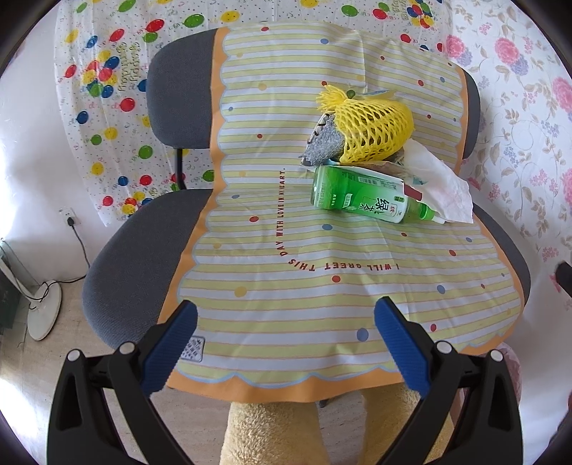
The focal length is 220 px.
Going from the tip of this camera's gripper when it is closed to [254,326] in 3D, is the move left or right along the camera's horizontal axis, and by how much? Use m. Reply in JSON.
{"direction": "left", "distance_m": 0.033}

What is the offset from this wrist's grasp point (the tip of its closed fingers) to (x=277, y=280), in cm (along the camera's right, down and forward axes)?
(-0.9, 1.1, 13.0)

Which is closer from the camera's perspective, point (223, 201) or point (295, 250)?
point (295, 250)

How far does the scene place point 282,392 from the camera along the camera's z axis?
183 mm

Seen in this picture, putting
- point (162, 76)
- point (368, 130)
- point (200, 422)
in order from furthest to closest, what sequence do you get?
point (200, 422)
point (162, 76)
point (368, 130)

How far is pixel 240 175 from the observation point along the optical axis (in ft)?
1.409

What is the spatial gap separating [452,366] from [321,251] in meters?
0.233

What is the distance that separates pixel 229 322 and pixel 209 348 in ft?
0.125

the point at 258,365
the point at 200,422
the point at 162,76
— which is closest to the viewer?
the point at 258,365

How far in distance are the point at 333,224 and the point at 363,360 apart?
0.646 feet

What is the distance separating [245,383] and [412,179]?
353mm

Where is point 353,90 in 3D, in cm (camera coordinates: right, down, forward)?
(12.8, -28.3, 32.7)

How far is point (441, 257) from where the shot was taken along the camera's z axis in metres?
0.284

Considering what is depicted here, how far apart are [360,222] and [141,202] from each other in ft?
2.302

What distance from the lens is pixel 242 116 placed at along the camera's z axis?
35.9 cm

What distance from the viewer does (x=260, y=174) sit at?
1.418 feet

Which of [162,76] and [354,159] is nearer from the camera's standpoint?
[354,159]

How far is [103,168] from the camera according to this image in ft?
1.650

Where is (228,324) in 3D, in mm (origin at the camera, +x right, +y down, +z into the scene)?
(-62, 89, 220)

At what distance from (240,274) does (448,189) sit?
37.0 cm

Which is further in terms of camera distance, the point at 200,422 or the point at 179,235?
the point at 200,422

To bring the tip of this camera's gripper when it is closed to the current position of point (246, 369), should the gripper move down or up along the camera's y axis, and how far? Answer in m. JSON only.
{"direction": "down", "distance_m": 0.092}

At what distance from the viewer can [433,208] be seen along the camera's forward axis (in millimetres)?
298

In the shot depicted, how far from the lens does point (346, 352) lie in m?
0.199

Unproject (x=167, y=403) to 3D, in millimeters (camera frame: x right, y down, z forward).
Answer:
(-433, 594, 557)

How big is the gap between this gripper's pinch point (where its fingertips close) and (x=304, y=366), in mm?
109

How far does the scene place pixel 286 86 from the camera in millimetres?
326
